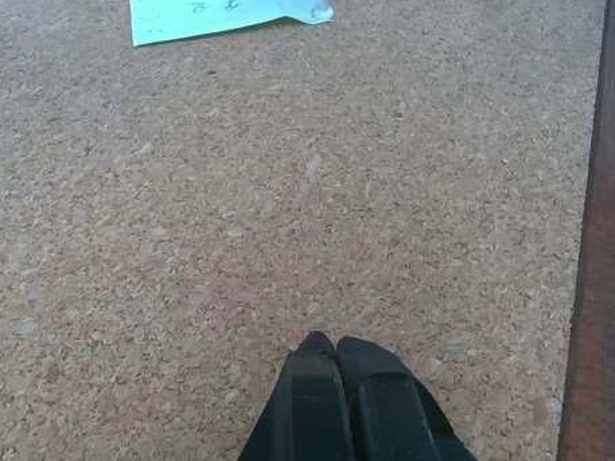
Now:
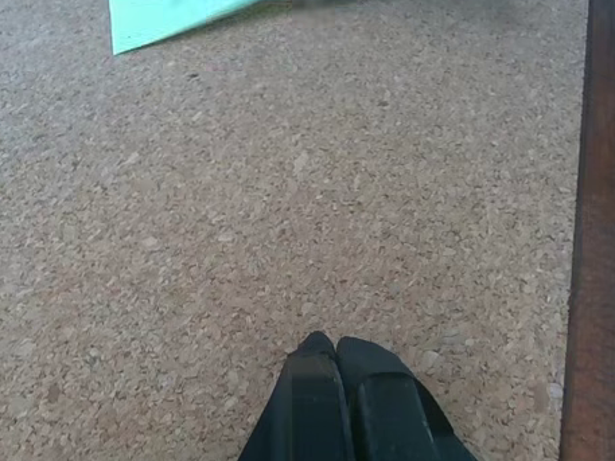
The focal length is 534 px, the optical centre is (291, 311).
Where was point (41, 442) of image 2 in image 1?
[37, 422]
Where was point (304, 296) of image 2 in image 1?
[311, 296]
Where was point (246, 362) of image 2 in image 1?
[250, 356]
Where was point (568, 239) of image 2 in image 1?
[573, 260]
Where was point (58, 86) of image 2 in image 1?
[75, 72]
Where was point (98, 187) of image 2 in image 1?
[110, 173]
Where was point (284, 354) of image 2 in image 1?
[288, 351]
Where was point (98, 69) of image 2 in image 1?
[116, 58]
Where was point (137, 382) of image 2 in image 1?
[139, 368]
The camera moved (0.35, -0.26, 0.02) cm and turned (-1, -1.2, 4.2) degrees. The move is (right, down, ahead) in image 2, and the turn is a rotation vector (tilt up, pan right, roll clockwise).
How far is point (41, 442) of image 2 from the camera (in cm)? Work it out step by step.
Same point in image 1: (37, 422)
Lens distortion: small
Corrected for the turn = (37, 422) rotated by (1, 1.2, -4.2) degrees = (60, 429)
Shift in x = 60 - 41 = 19 px
Pixels from centre = 60 - 291 = -231 px
Depth = (focal length · move right - pixels from centre · move ahead) / shift = (534 · 0.35 - (-231) · 0.02) / 19 = (186.9 - (-4.62)) / 19 = 191.52 / 19 = 10.1 cm
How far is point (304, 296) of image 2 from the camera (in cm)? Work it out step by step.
Same point in image 1: (311, 296)
Lens distortion: small
Corrected for the turn = (311, 296) rotated by (1, 1.2, -4.2) degrees = (321, 285)
Shift in x = 321 - 304 = 17 px
Pixels from centre = 321 - 291 = 30 px
Depth = (focal length · move right - pixels from centre · move ahead) / shift = (534 · 0.35 - 30 · 0.02) / 17 = (186.9 - 0.6) / 17 = 186.3 / 17 = 11.0 cm
